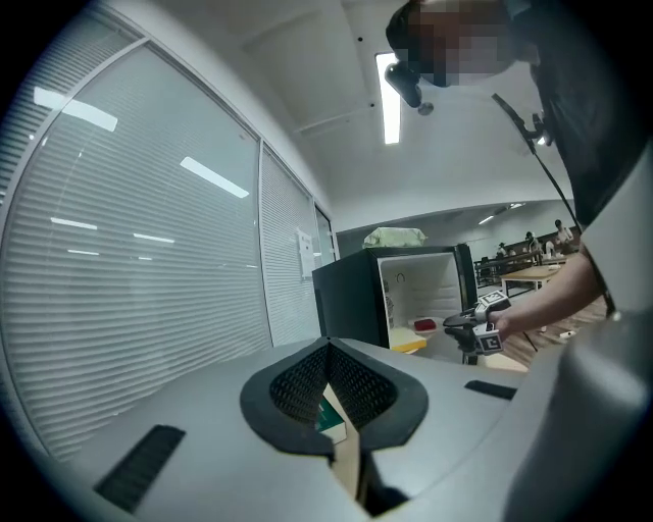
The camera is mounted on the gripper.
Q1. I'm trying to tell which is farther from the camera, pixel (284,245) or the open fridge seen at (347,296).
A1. Pixel (284,245).

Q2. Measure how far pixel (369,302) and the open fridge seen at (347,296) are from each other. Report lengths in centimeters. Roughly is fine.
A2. 8 centimeters.

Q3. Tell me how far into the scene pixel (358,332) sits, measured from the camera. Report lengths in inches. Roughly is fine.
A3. 13 inches.

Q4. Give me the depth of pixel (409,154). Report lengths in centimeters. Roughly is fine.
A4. 256 centimeters.

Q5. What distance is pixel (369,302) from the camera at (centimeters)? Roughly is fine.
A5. 29 centimeters.

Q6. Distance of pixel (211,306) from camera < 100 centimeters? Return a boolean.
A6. True

